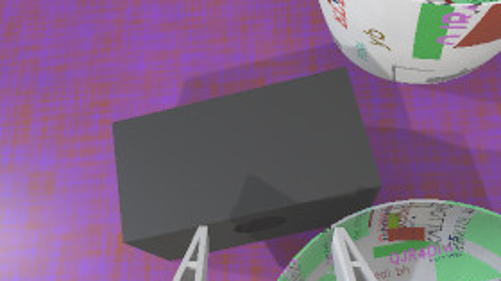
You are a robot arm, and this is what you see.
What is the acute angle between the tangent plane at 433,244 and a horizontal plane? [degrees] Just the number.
48
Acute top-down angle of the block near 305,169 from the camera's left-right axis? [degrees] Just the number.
11
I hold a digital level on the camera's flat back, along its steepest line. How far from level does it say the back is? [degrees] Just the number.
24
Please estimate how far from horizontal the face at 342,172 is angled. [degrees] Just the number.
0
